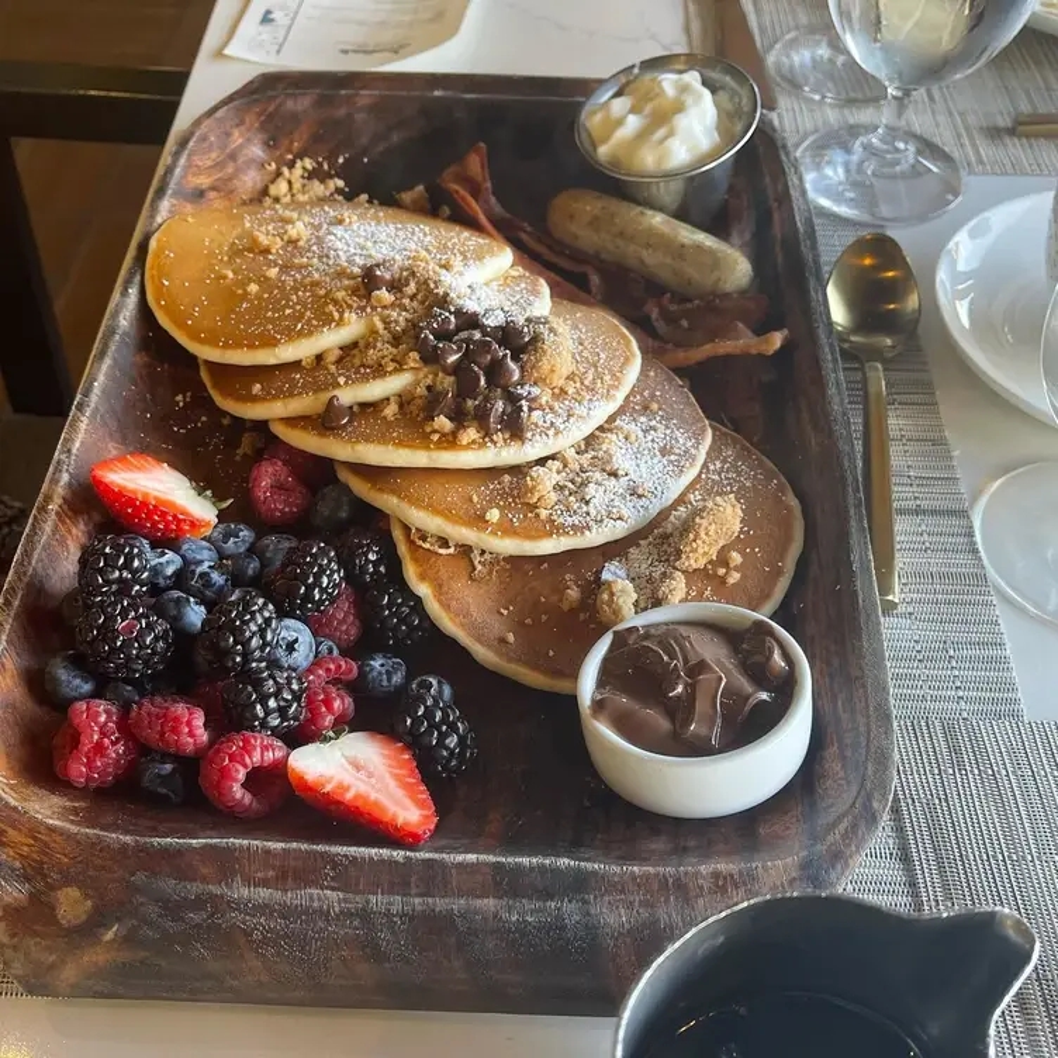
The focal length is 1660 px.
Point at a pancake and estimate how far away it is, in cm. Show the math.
Pixel: (546, 584)
Edge pixels: (436, 623), (799, 514)
Span in pixels = √((799 − 436)² + (623 − 514)²) = 379 px
True span ≈ 12.7 cm
Depth = focal length × true span ÷ span in pixels = 1660 × 12.7 ÷ 379 = 55.6 cm
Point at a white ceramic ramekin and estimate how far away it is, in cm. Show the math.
Pixel: (701, 774)
Edge pixels: (591, 757), (811, 715)
Span in pixels = √((811 − 591)² + (757 − 715)²) = 224 px
True span ≈ 6.5 cm
Depth = focal length × true span ÷ span in pixels = 1660 × 6.5 ÷ 224 = 48.2 cm
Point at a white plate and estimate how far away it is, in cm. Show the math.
Pixel: (1001, 298)
Edge pixels: (998, 206), (1012, 403)
Span in pixels = √((1012 − 998)² + (403 − 206)²) = 197 px
True span ≈ 7.8 cm
Depth = focal length × true span ÷ span in pixels = 1660 × 7.8 ÷ 197 = 65.7 cm
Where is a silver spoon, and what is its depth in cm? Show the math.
Pixel: (872, 342)
Edge pixels: (872, 232), (887, 609)
Span in pixels = √((887 − 872)² + (609 − 232)²) = 377 px
True span ≈ 14.9 cm
Depth = focal length × true span ÷ span in pixels = 1660 × 14.9 ÷ 377 = 65.6 cm
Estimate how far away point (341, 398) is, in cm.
57.7
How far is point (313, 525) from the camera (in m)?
0.592
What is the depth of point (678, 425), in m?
0.594
